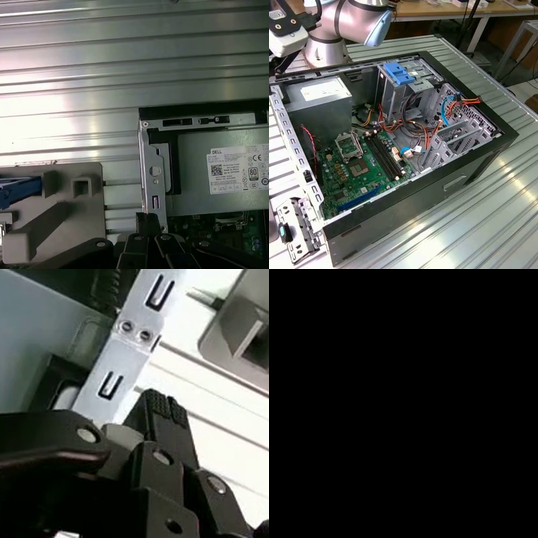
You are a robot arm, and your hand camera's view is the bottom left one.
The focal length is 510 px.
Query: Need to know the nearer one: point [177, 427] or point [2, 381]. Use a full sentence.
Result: Looking at point [177, 427] and point [2, 381], what sits nearer the lens is point [177, 427].
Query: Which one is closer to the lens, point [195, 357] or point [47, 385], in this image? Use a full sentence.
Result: Of point [47, 385] and point [195, 357], the one nearer the lens is point [47, 385].
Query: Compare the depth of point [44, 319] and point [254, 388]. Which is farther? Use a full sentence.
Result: Out of point [44, 319] and point [254, 388], the one further from the camera is point [254, 388].
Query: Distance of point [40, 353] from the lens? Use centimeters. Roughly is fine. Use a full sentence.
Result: From where the picture was taken, point [40, 353] is about 20 cm away.
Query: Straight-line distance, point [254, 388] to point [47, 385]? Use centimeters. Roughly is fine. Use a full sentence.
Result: The real-world distance between point [254, 388] and point [47, 385] is approximately 23 cm.
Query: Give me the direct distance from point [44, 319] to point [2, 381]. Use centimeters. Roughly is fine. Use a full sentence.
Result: The direct distance between point [44, 319] and point [2, 381] works out to 3 cm.
